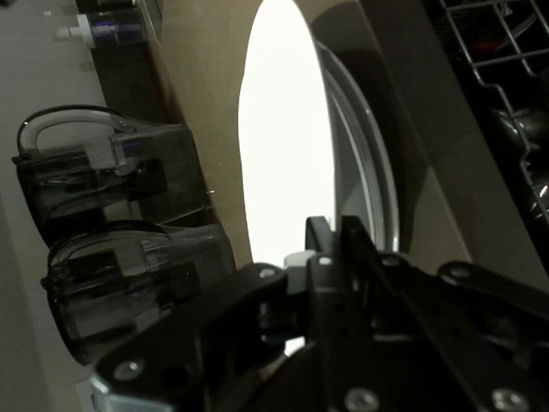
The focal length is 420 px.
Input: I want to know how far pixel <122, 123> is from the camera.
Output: 24.9 in
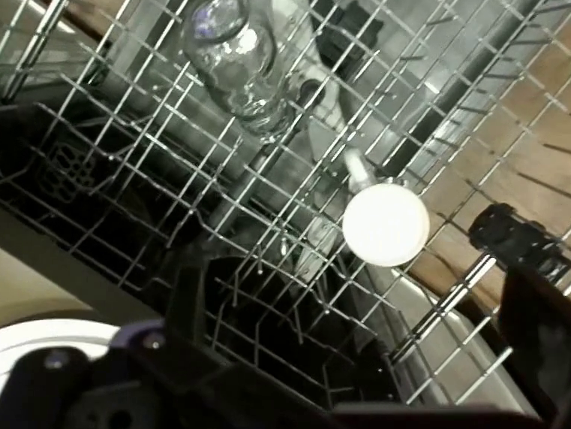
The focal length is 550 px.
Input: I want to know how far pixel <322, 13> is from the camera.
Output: 23.6 in
